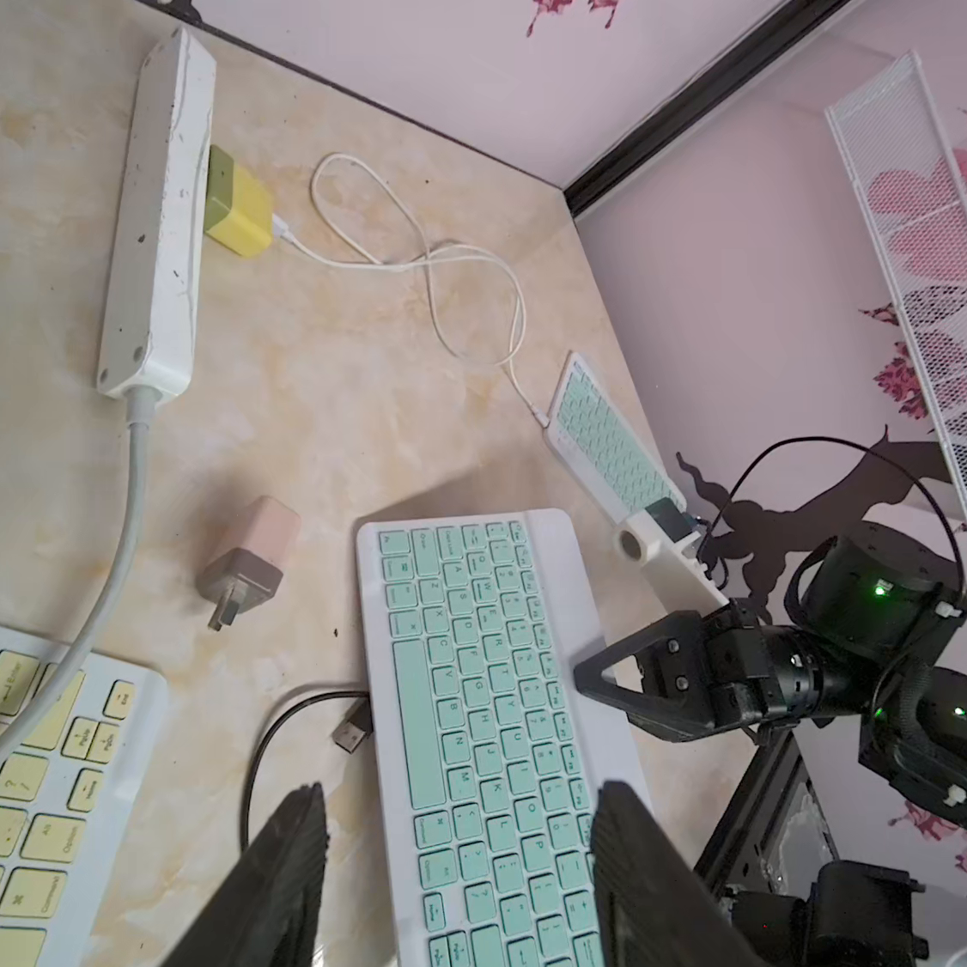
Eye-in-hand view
Operator: To get to the keyboard seen at [500, 753], what vertical direction in the photo does the yellow charger seen at [236, 198] need to move in? Return JSON.
Robot: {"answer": "down"}
Operator: To get to the yellow charger seen at [236, 198] in this view, which way must the keyboard seen at [500, 753] slide, left or right? Return JSON.
Robot: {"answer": "left"}
